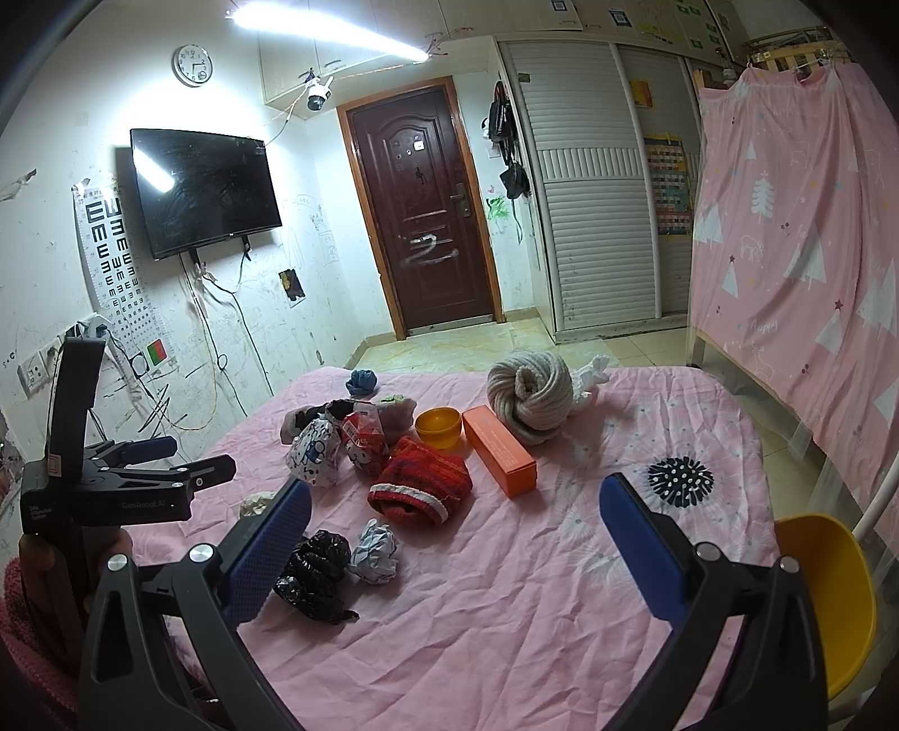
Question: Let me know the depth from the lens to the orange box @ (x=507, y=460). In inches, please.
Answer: Estimated at 9.2 in.

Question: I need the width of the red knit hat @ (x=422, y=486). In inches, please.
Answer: I'd estimate 2.3 in.

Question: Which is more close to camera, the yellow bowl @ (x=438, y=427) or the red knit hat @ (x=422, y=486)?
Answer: The red knit hat.

